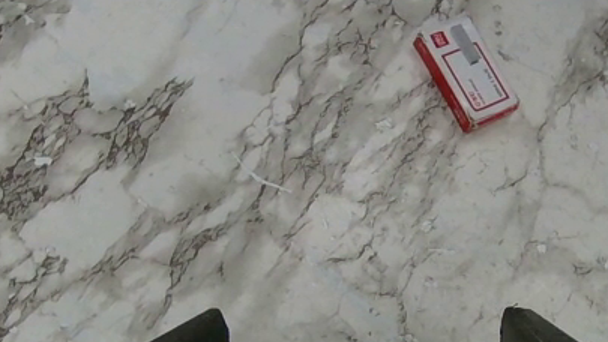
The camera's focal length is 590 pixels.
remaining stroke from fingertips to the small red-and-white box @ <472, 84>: 0.229m
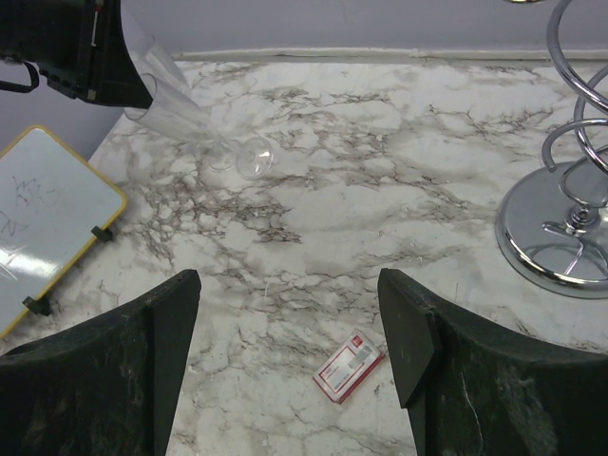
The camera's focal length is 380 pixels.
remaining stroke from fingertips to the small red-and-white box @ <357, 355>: 0.062m
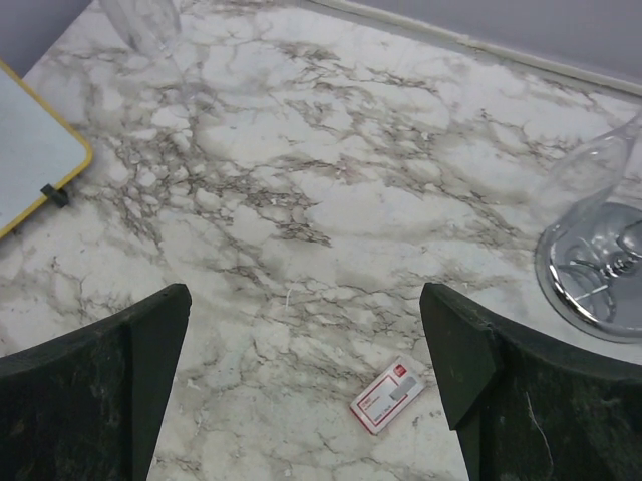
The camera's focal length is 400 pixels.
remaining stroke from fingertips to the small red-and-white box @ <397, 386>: 0.052m
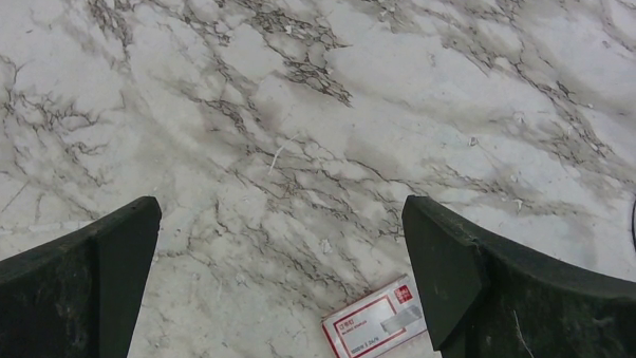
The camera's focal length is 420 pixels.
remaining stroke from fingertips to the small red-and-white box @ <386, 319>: 0.011m
